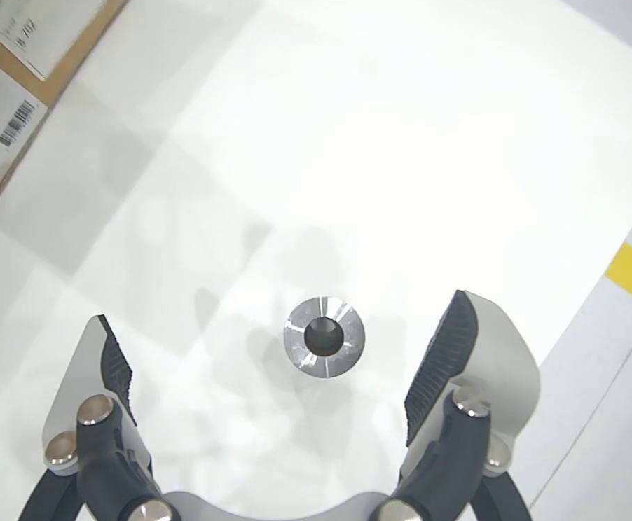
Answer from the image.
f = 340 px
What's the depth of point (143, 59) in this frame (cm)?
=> Approximately 23.0 cm
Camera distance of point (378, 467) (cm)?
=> Approximately 19.2 cm
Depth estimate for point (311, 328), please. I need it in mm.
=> Approximately 147 mm
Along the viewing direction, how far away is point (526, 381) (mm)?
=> Approximately 81 mm
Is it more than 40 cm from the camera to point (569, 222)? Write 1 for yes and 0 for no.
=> 0
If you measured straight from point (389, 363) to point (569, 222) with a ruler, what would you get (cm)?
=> Approximately 13.8 cm
